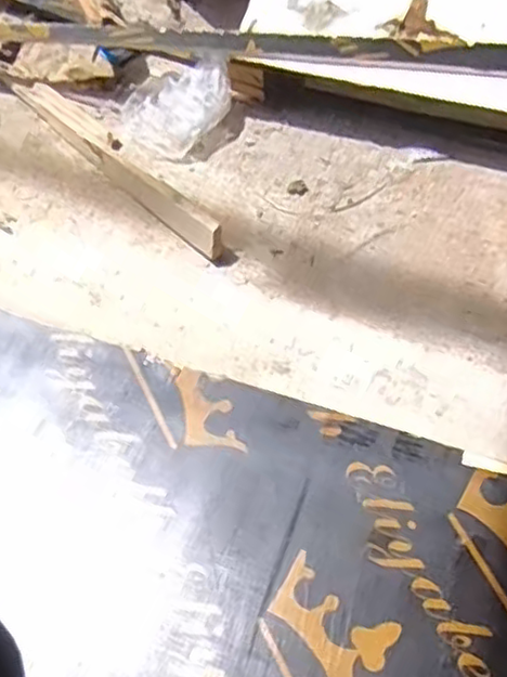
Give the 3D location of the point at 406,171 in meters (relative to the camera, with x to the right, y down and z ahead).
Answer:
(0.181, -0.196, 0.861)

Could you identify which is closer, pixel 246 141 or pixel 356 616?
pixel 356 616

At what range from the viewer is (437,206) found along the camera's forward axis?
32.73 inches

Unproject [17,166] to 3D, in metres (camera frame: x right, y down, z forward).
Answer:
(-0.281, -0.204, 0.875)

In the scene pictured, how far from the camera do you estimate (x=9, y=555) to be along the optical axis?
1.922 ft

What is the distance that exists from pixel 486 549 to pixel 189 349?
1.149 ft

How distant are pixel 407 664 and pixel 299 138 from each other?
2.027 ft

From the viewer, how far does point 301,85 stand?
34.89 inches

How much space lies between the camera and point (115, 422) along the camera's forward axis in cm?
63.5

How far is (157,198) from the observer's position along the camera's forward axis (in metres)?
0.793

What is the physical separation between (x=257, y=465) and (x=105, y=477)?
0.132m

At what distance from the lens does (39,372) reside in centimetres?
66.1

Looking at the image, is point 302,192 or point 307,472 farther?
point 302,192

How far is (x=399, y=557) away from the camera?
565 millimetres

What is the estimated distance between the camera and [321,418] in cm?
62.6

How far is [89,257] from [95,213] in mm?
61

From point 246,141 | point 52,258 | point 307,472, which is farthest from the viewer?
point 246,141

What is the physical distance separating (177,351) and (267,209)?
0.209 m

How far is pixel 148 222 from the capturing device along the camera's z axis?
827 millimetres

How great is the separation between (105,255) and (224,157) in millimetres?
193

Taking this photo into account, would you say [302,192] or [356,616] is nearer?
[356,616]

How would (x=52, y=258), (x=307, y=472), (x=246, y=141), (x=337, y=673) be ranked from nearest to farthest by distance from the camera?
(x=337, y=673) → (x=307, y=472) → (x=52, y=258) → (x=246, y=141)

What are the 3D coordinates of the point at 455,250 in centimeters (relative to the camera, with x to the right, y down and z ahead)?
(22.4, -9.6, 80.0)
